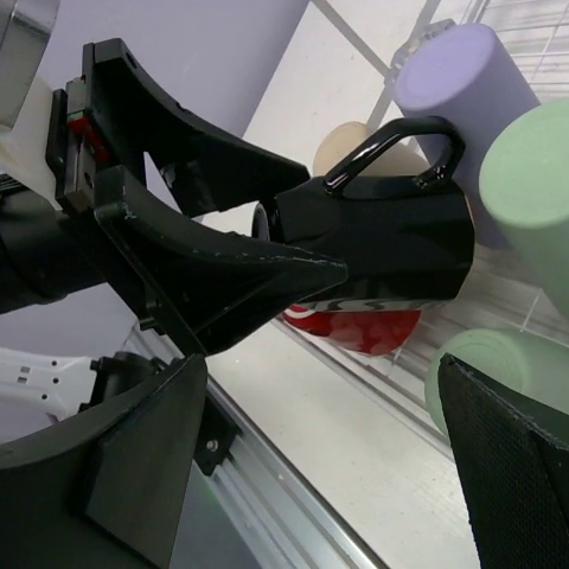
Input: If pixel size alone were used to judge real size, would that method underestimate or overestimate the red cup at 377,332 relative to the black cup at 401,230?
Options: overestimate | underestimate
Output: underestimate
Input: Turning the image 90 degrees counterclockwise, in which half would the pale green cup at 530,364 land, bottom or top?
Options: bottom | top
Output: top
Input: Moving straight at a fixed speed, which of the red cup at 377,332 or the pale green cup at 530,364 would take the camera fewer seconds to touch?
Options: the red cup | the pale green cup
Output: the pale green cup
Input: Suppose the image were accidentally flipped left-to-right. On which side of centre would the red cup at 377,332 then be, left or right?
Options: right | left
Output: left
Input: Imagine a barrier running down the left edge of the frame. Which would be nearer to it sideways, the pale green cup at 530,364 or the black cup at 401,230?
Options: the black cup | the pale green cup
Output: the black cup
